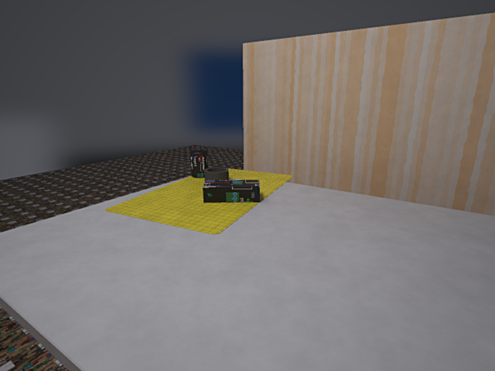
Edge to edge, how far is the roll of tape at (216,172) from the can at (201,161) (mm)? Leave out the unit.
29

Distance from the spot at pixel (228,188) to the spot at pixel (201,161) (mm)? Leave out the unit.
339

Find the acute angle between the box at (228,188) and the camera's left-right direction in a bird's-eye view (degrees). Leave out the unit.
0

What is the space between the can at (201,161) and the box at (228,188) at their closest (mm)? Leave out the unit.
237

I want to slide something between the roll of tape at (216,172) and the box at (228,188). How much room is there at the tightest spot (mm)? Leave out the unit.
135

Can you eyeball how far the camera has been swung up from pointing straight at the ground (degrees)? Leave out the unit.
74

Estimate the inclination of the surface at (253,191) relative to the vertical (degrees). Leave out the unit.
0

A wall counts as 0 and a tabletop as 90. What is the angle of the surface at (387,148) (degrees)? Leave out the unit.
0

